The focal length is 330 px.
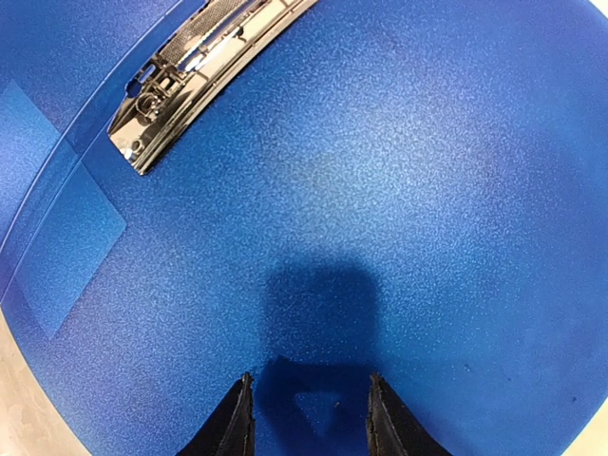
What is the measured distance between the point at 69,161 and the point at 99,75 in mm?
41

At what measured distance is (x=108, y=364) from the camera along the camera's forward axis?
0.106 m

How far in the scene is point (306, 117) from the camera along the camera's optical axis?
104 millimetres

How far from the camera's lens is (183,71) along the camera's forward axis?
106 millimetres

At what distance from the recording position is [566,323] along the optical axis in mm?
89

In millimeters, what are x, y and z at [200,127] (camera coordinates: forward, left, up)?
(107, 37, 35)

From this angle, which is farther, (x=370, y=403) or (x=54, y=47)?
(x=54, y=47)

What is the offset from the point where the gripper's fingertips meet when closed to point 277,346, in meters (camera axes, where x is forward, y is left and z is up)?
(0.007, 0.010, 0.014)

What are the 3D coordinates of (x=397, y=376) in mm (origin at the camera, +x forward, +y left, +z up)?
(96, -30, -49)

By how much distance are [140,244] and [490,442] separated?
151 mm

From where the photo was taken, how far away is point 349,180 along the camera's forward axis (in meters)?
0.101

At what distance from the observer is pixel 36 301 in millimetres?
111

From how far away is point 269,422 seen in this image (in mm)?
99

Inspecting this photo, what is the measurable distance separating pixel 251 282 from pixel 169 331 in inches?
1.42

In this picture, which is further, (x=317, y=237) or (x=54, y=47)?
(x=54, y=47)

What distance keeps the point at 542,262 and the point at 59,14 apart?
0.269 m

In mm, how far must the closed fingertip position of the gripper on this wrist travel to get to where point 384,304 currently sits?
37

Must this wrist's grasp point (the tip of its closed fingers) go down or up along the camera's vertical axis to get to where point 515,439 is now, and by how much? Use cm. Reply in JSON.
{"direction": "down", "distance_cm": 3.0}

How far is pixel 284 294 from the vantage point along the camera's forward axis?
10.1 centimetres

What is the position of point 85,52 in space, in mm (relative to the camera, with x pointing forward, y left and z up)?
(117, 108, 86)

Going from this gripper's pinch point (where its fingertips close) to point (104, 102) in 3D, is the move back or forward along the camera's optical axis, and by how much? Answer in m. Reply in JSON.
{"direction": "forward", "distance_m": 0.020}

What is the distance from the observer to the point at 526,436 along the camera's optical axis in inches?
3.45

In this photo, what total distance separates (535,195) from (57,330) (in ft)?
0.654

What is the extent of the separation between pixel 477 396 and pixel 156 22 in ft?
0.648
